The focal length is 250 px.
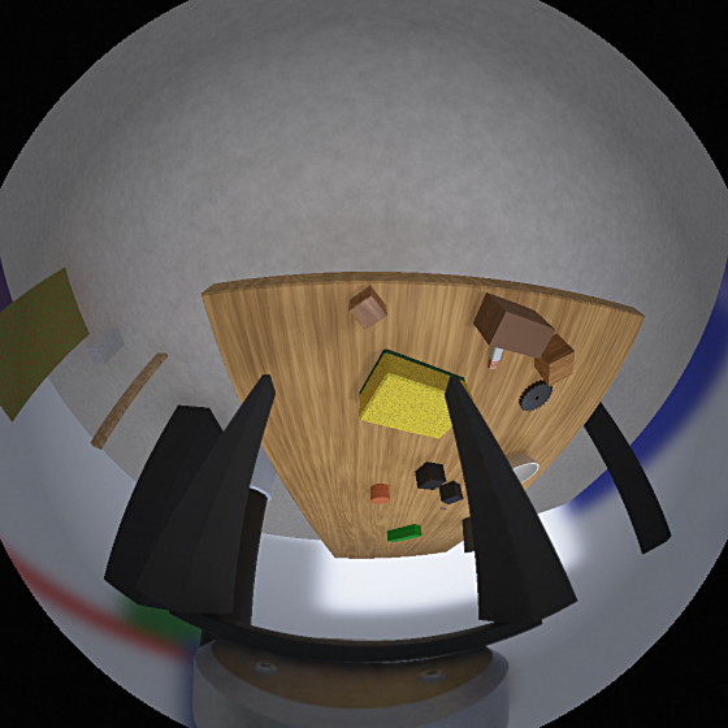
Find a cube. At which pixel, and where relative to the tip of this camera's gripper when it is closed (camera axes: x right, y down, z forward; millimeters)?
[555, 360], offset (193, -14, 77)

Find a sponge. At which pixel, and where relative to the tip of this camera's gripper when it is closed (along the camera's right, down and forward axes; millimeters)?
[407, 395], offset (41, 18, 96)

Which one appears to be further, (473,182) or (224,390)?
(224,390)

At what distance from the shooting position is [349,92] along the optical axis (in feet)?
1.765

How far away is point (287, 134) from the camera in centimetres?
64.0

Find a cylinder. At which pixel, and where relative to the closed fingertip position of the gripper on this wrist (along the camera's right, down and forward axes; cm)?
(380, 493), offset (3.0, 21.0, 26.6)

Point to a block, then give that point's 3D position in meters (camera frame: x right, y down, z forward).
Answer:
(367, 307), at (0.002, -0.042, 0.185)

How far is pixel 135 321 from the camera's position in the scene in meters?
1.097

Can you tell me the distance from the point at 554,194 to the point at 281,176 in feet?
3.900

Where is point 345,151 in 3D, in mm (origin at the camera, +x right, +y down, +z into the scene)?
(-70, -793, 701)

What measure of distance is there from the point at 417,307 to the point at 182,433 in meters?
1.765

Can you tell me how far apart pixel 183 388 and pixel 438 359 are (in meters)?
1.786

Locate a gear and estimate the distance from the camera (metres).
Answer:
[534,395], 0.268 metres

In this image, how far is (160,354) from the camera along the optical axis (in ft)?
4.034

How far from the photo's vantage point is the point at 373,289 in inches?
7.79

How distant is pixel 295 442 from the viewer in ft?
1.072

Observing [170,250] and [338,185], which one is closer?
[338,185]

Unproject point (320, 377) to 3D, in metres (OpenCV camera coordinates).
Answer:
(-0.045, 0.014, 0.255)

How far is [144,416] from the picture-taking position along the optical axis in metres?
1.670

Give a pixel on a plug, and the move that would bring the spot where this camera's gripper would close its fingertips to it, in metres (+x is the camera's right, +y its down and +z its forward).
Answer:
[494, 358], offset (0.132, -0.016, 0.104)

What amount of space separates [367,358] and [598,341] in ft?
0.990

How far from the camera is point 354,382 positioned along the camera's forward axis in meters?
0.259

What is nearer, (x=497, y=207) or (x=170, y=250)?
(x=497, y=207)
